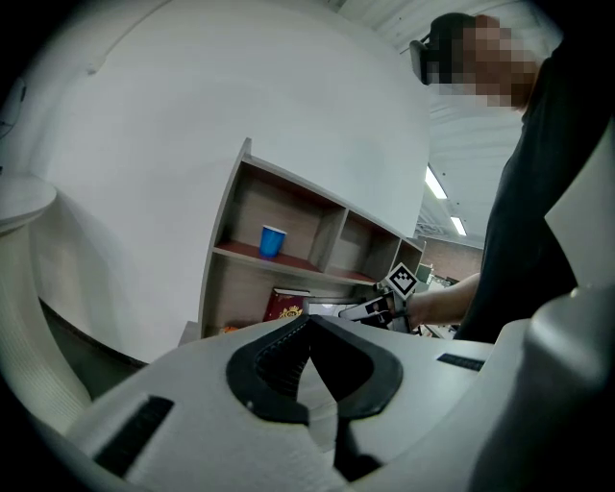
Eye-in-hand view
Where along the depth axis is the point at (306, 243), counting from the camera? Tell me briefly.
=> The camera is 53.7 cm from the point at (306, 243).
Where along the depth axis is the point at (256, 285), counting from the camera? Tell me briefly.
=> The camera is 49.0 cm from the point at (256, 285).
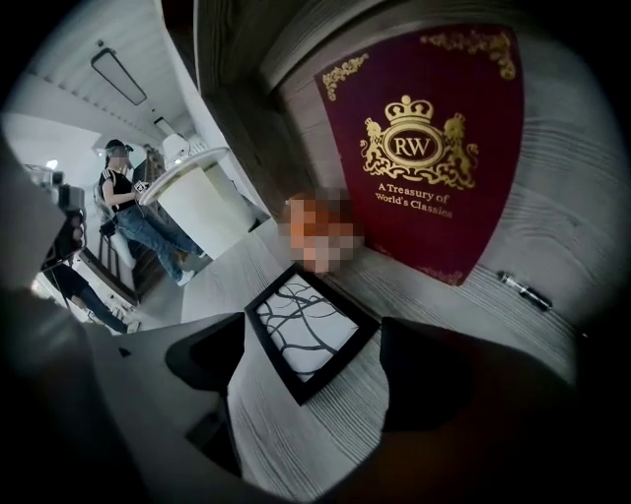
Where along the depth axis is the point at (263, 172), counting from the camera? Tell me briefly.
=> The camera is 30.0 cm from the point at (263, 172).
Where along the depth axis is the point at (291, 180), counting from the camera? Tell me briefly.
=> The camera is 34.4 cm from the point at (291, 180).
